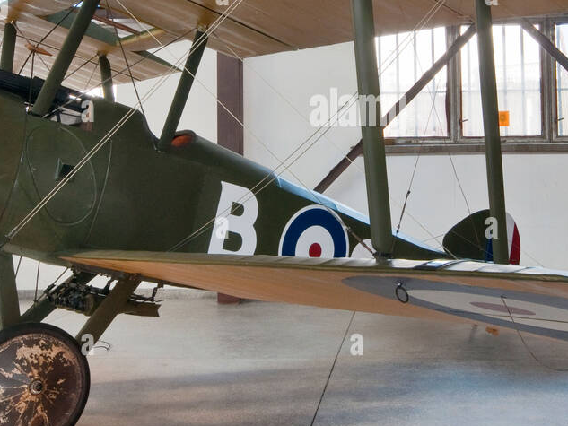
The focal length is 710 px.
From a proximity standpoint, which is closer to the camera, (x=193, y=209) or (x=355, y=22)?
(x=355, y=22)

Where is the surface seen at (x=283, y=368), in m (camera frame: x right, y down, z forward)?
(0.01, 1.04, 4.89)

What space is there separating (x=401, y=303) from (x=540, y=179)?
18.4 feet

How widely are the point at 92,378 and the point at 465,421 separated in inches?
93.3

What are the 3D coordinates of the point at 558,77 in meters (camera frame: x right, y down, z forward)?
(3.19, -1.57, 7.86)

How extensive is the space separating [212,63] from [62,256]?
526 cm

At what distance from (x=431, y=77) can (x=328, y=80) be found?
120cm

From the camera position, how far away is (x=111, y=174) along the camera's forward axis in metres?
3.76

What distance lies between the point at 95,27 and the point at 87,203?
4.48 ft

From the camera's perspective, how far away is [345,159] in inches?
306

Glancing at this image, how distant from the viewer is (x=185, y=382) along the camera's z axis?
457cm

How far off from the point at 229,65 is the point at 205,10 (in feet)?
12.5

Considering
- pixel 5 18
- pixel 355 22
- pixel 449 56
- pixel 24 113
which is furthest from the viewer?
pixel 449 56

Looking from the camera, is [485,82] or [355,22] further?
[485,82]

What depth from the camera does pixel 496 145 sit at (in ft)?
11.7

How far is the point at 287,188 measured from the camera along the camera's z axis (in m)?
4.65

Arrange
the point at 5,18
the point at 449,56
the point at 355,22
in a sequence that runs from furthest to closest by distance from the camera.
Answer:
the point at 449,56 → the point at 5,18 → the point at 355,22

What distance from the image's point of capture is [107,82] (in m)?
4.61

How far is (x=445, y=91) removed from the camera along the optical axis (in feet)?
26.3

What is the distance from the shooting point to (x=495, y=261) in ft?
12.4

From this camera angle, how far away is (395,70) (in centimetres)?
822

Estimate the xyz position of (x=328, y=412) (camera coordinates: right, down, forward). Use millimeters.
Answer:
(245, 1045, 3814)

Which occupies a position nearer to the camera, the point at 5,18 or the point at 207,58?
the point at 5,18
